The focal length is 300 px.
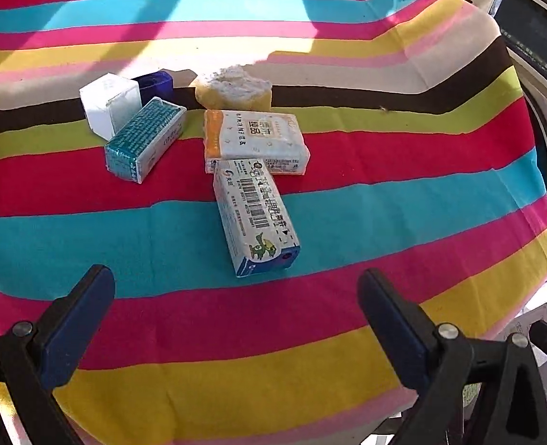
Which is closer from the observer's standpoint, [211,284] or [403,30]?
[211,284]

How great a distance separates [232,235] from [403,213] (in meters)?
0.139

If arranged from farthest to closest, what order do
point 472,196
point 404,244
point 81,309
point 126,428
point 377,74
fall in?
point 377,74 → point 472,196 → point 404,244 → point 126,428 → point 81,309

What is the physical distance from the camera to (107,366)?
0.121 meters

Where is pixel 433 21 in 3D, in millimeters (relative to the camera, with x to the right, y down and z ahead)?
(263, -294, 331)

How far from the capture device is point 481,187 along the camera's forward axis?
0.265 metres

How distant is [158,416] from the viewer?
0.112m

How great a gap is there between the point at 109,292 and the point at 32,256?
99 millimetres

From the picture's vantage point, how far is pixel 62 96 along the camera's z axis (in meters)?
0.233

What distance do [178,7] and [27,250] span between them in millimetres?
389

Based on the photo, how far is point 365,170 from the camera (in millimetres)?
242

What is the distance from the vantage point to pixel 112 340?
0.131 metres

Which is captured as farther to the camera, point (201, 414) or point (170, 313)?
point (170, 313)

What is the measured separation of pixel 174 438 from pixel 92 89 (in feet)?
0.776

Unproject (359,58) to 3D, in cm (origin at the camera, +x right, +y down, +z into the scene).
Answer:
(13.3, -23.2, 37.1)

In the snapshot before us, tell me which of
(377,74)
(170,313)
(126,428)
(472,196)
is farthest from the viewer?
(377,74)

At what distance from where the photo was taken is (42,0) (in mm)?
250

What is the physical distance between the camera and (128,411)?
0.355 ft

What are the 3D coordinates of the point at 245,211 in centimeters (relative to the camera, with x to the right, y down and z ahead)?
(-1.5, -0.6, 16.5)

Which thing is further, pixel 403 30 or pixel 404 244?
pixel 403 30

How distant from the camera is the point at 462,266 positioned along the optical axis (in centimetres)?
20.2

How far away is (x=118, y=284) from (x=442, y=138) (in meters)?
0.355

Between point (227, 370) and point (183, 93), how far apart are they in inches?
9.74
